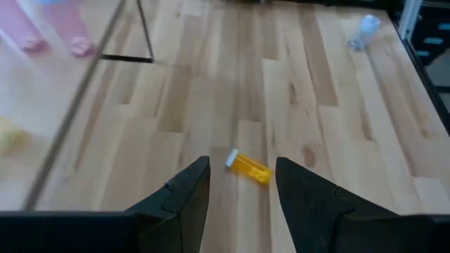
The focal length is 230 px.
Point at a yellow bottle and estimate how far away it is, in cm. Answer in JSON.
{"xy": [247, 167], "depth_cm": 31.9}
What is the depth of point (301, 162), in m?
0.341
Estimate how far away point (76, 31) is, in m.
0.206
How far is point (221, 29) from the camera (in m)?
0.475
